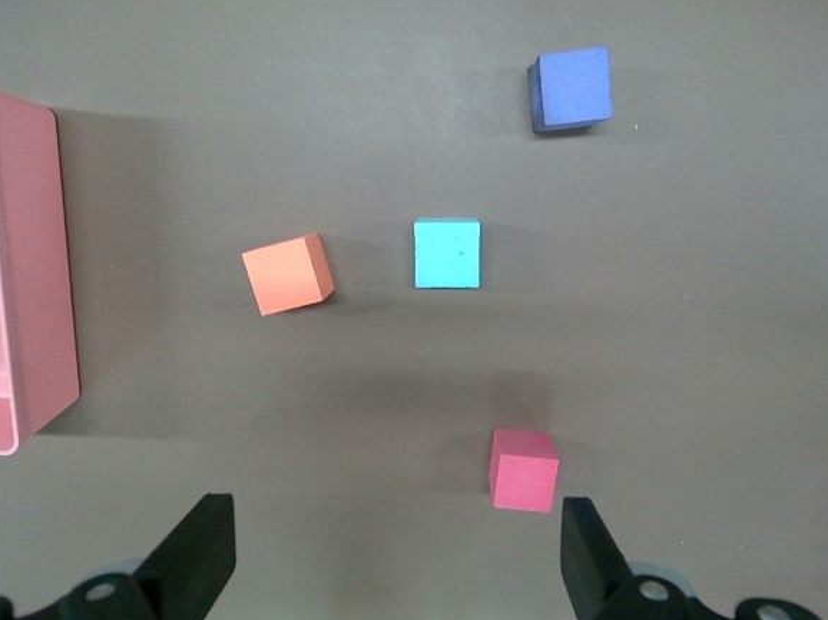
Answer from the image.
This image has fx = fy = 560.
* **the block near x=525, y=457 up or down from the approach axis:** down
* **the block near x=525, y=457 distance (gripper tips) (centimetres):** 40.1
